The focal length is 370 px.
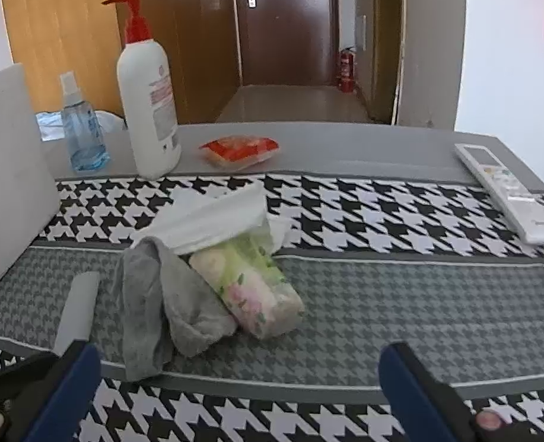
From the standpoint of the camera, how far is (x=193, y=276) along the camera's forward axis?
21.0 cm

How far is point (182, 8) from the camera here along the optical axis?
185.7cm

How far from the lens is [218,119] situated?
110.67 inches

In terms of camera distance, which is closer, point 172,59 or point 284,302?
point 284,302

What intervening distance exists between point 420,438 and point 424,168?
1.171ft

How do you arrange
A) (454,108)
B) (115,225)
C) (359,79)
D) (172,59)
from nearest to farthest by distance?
(115,225)
(454,108)
(172,59)
(359,79)

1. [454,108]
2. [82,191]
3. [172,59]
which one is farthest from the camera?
[172,59]

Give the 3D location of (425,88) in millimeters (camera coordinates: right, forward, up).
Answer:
(711, 1487, 611)

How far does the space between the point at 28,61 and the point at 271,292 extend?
5.561ft

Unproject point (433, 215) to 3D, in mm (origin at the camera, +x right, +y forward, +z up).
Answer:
(147, 308, 7)

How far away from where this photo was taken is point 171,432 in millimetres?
154

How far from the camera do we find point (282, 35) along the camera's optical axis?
11.086ft

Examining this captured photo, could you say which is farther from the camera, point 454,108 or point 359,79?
point 359,79

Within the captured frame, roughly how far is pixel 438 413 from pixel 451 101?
1.395 m

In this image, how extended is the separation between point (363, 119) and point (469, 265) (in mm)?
2696

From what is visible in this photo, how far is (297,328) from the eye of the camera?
0.210 m

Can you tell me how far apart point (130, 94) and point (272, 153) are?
159 mm

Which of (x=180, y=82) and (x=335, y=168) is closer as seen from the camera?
(x=335, y=168)

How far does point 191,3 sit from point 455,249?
2.344m

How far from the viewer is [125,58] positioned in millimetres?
310

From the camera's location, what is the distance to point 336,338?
20.3 cm

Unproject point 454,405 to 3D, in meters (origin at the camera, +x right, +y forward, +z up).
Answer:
(0.046, 0.073, -0.044)

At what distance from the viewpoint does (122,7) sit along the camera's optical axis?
3.879 ft
